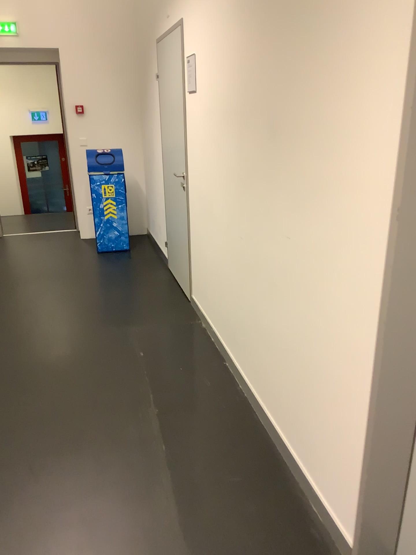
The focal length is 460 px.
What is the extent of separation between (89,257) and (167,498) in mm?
3420

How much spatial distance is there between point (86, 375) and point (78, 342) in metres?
0.43

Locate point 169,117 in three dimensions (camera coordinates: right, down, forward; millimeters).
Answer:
(-311, -1258, 3742)

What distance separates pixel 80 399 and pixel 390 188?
1972 millimetres

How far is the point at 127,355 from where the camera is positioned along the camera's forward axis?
2924 millimetres

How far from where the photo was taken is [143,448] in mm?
2107

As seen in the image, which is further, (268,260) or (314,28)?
(268,260)

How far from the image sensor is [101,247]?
16.1 feet

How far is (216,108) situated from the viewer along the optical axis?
249 cm

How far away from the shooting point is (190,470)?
1.98 metres

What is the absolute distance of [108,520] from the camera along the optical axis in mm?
1736

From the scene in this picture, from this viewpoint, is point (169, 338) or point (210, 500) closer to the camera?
point (210, 500)

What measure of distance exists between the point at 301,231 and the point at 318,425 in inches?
28.2

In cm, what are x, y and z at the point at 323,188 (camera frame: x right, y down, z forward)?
(37, -27, 149)

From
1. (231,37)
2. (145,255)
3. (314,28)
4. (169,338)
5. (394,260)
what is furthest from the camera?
(145,255)

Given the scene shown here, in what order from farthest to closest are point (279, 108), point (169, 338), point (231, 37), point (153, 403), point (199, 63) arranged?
point (169, 338) > point (199, 63) > point (153, 403) > point (231, 37) > point (279, 108)

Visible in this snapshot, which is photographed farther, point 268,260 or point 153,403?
point 153,403

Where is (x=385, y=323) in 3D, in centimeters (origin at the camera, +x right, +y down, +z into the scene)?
(48, 14, 123)

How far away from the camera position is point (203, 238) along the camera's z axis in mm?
3057

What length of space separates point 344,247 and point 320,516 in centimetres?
103

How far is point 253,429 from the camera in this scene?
87.6 inches

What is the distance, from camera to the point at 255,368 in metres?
2.33

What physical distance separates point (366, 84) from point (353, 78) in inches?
2.7
